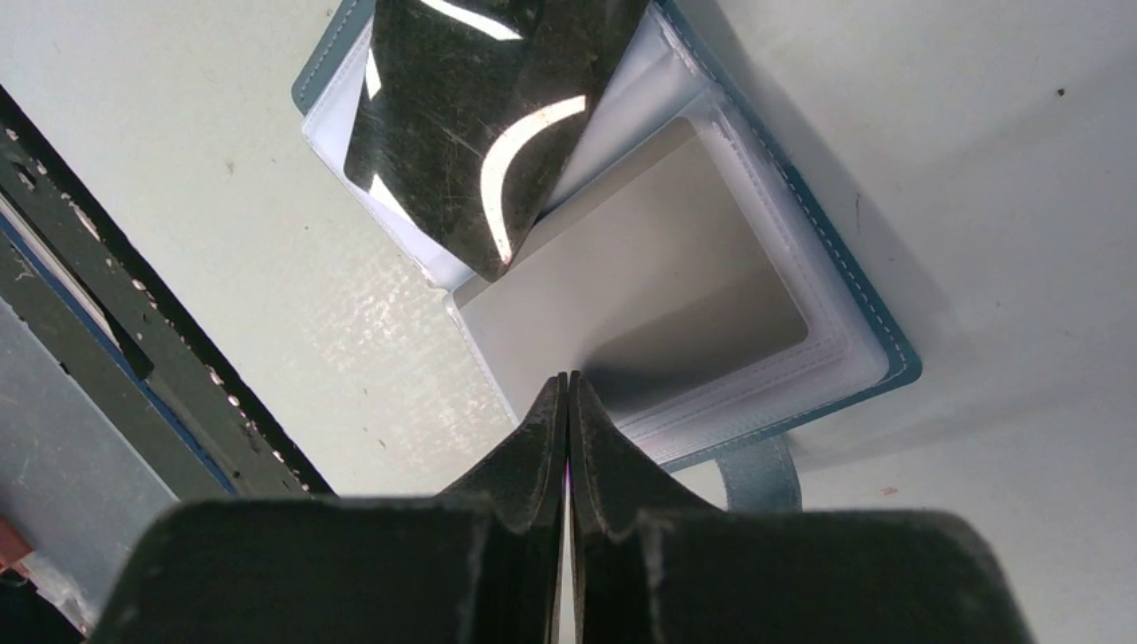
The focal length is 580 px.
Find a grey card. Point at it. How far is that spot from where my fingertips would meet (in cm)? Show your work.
Where the fingertips would meet: at (567, 388), depth ≈ 14.9 cm
Grey card: at (641, 298), depth ≈ 13.4 cm
Forward = object depth - fingertip depth = 13.4 - 14.9 = -1.5 cm
Right of the fingertips ≈ 1.7 cm
Down from the fingertips ≈ -2.2 cm
Total distance = √(forward² + right² + down²) = √((-1.5)² + 1.7² + (-2.2)²) = 3.2 cm
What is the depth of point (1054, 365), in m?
0.124
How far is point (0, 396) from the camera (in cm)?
38.9
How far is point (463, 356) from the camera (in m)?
0.197
